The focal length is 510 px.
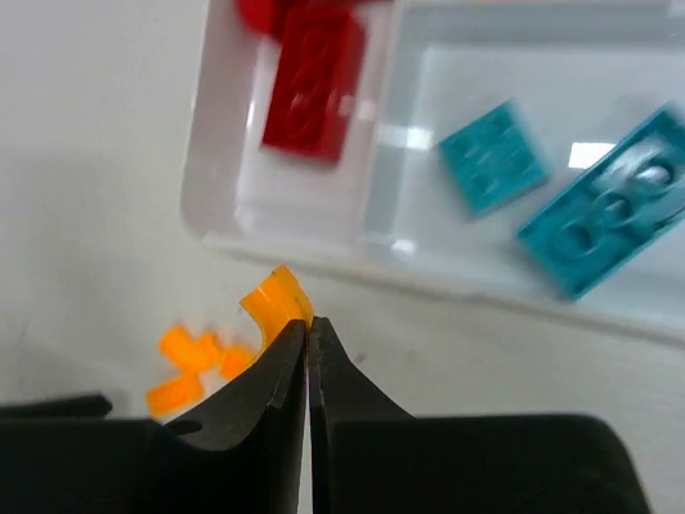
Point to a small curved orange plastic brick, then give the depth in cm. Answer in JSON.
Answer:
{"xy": [277, 303], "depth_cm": 14.8}

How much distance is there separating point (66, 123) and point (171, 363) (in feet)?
0.560

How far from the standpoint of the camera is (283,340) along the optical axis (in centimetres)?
12.0

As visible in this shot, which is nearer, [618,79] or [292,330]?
[292,330]

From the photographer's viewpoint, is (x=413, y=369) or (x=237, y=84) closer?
(x=413, y=369)

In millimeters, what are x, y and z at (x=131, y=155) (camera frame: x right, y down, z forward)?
(-124, -60, 295)

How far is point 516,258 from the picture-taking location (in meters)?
0.204

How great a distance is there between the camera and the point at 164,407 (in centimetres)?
27.3

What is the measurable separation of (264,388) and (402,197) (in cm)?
14.7

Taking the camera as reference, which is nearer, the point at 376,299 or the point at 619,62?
the point at 619,62

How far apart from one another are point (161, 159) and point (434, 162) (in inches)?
6.21

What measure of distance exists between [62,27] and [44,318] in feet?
0.621

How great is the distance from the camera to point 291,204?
24.8 centimetres

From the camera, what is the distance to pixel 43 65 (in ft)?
1.076

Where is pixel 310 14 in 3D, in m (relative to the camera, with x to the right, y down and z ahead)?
(-0.014, -0.104, 0.218)

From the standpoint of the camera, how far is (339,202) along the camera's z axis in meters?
0.238

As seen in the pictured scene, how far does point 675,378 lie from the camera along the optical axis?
18.5 cm

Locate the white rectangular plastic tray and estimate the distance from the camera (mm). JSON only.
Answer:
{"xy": [211, 197], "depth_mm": 245}

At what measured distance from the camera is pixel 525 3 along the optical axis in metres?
0.179
